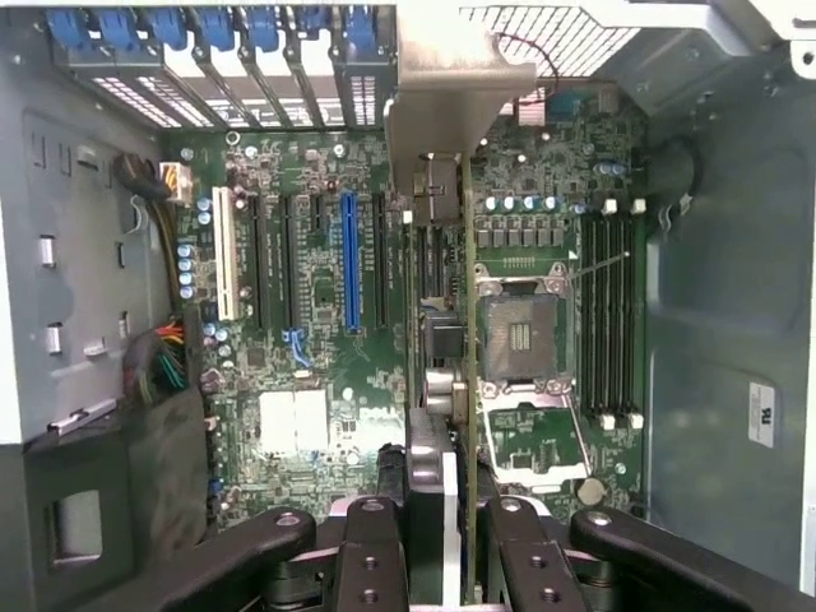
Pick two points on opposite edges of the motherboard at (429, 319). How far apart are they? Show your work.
True size ~ 29.8 cm
Opposite edges: (204, 340), (638, 301)
Size in the image = sqrt((638 - 204)**2 + (340 - 301)**2) = 436 px
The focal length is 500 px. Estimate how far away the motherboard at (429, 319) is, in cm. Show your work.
Distance = focal length * true size / size in the image = 500 * 29.8 / 436 = 34.2 cm
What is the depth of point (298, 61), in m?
0.23
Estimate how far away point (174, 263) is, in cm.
33.1
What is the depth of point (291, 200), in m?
0.33
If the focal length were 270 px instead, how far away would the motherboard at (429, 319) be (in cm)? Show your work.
Distance = focal length * true size / size in the image = 270 * 29.8 / 436 = 18.5 cm
